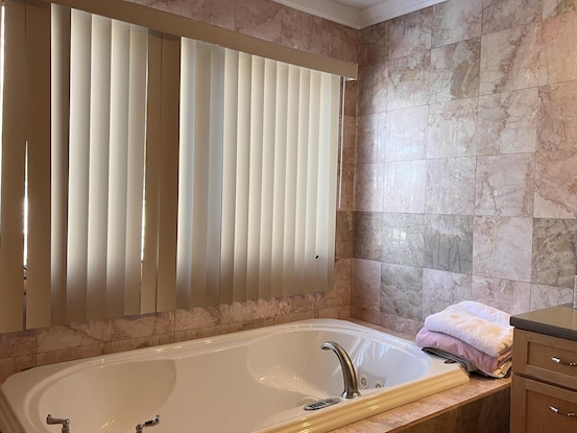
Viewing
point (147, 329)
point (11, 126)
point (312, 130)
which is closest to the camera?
point (11, 126)

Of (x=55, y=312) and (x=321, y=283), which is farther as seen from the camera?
(x=321, y=283)

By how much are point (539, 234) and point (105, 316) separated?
2.03m

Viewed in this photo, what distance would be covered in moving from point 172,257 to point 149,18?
1.09 meters

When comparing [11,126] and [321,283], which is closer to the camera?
[11,126]

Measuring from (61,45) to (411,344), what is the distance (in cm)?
211

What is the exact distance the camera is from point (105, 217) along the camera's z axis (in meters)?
2.13

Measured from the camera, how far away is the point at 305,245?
288cm

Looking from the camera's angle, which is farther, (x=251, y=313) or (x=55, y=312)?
(x=251, y=313)

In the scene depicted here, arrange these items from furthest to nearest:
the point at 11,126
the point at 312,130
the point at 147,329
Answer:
the point at 312,130 → the point at 147,329 → the point at 11,126

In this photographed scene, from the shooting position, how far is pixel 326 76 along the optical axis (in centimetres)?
291

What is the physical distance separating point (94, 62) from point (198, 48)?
1.67 feet

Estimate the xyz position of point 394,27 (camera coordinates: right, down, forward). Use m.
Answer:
(0.65, -1.16, 2.91)

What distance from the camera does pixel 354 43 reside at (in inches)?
123

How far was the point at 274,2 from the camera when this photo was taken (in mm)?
2707

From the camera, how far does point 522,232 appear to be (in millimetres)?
2290

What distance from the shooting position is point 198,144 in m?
2.38

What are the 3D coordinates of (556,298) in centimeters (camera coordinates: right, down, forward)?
(124, 38, 217)

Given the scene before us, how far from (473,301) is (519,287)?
26 centimetres

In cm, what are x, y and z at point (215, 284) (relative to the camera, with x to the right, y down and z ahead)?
(-38, 35, 250)

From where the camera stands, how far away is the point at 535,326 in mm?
1662

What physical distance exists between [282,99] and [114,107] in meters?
0.95

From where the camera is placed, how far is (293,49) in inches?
104
